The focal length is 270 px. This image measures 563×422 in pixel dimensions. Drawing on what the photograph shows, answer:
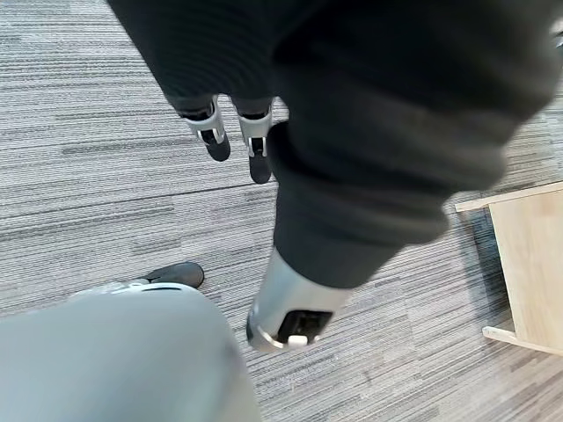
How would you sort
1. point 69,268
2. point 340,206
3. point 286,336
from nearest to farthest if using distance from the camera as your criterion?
1. point 340,206
2. point 286,336
3. point 69,268

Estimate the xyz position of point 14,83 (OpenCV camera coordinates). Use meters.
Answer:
(-0.521, -0.271, 0.517)

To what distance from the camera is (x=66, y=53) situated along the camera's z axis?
54.5 cm

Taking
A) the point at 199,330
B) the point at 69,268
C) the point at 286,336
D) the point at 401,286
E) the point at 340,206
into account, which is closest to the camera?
the point at 340,206

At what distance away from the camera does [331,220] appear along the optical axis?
2.53 inches

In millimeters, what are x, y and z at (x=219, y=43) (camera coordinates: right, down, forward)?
(-14, -38, 57)

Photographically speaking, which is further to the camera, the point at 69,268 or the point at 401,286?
the point at 401,286

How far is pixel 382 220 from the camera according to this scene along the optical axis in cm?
6.2

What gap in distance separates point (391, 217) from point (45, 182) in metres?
0.67

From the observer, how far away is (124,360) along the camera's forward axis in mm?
123

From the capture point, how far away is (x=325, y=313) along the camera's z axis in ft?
0.31

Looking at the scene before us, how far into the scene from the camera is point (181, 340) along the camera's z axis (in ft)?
0.44

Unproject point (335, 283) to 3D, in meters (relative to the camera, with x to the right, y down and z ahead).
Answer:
(0.014, 0.017, 0.080)

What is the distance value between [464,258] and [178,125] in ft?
2.78

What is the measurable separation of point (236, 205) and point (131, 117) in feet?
0.91

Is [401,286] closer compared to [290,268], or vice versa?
[290,268]

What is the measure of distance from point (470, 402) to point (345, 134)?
1.04 m

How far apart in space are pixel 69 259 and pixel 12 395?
0.52 m

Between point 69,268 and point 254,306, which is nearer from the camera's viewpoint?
point 254,306

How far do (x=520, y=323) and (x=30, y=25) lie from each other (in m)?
1.29

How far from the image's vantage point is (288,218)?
71 mm

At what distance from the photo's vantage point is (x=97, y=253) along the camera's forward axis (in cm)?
53.7

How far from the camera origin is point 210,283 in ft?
1.94
